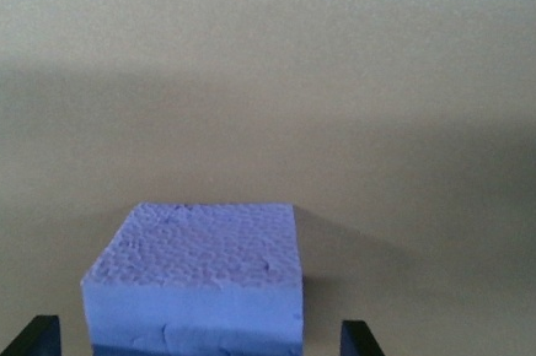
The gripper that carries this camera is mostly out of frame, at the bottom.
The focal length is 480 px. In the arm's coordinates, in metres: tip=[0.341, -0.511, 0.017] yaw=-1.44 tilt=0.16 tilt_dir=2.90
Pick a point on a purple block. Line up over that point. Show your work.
Purple block: at (196, 338)
Spot straight below the gripper: (201, 343)
Gap right in the image: about 0.004 m
Gap up in the image: about 0.027 m
Image right, in the arm's axes = (cos(yaw), sin(yaw)) = (cos(-1.44), sin(-1.44)) = (0.130, -0.991)
Image up, in the arm's axes = (-sin(yaw), cos(yaw)) = (0.991, 0.130)
Move = gap right * image right + gap up * image up = 0.004 * (0.130, -0.991) + 0.027 * (0.991, 0.130) = (0.027, 0.000) m
Target = tip + move = (0.341, -0.511) + (0.027, 0.000) = (0.368, -0.511) m
Length of the move = sqrt(0.027^2 + 0.000^2) = 0.027 m
Lined up already (within 0.02 m)? 0.027 >= 0.02, so no
